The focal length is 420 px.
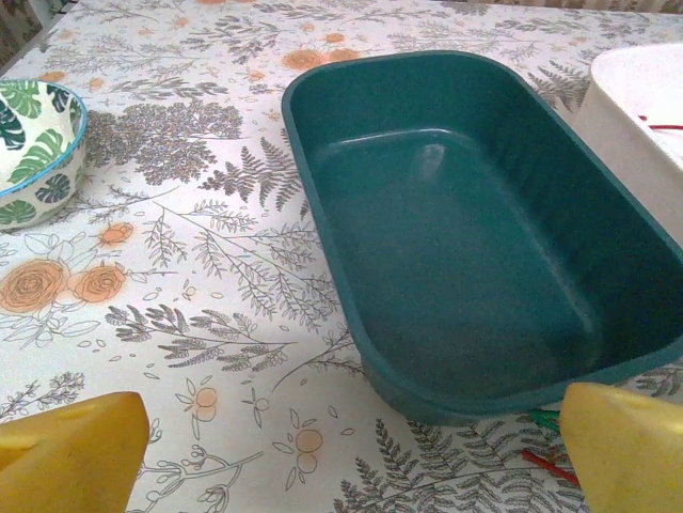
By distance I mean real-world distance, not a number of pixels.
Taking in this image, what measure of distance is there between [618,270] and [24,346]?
331 millimetres

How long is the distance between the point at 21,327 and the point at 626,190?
342mm

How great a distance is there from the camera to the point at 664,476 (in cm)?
6.5

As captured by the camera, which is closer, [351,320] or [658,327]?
[351,320]

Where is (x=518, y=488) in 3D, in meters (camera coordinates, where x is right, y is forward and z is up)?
(0.081, 0.192, -0.108)

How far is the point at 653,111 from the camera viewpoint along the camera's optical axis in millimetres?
353

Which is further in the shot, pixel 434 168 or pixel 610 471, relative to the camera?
pixel 434 168

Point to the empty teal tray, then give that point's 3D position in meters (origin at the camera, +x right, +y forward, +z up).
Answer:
(321, 229), at (-0.011, 0.196, 0.013)

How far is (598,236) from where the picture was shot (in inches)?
9.50

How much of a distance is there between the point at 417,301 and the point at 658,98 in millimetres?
290

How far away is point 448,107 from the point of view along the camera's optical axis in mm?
325

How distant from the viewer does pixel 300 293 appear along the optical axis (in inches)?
9.92

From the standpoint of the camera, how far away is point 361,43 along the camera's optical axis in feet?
1.419

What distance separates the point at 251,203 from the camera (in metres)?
0.295

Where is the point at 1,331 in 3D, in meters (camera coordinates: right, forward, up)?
(-0.194, 0.232, -0.042)

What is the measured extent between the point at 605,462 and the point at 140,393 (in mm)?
209

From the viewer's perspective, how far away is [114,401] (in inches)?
3.33

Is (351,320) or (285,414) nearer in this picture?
(351,320)
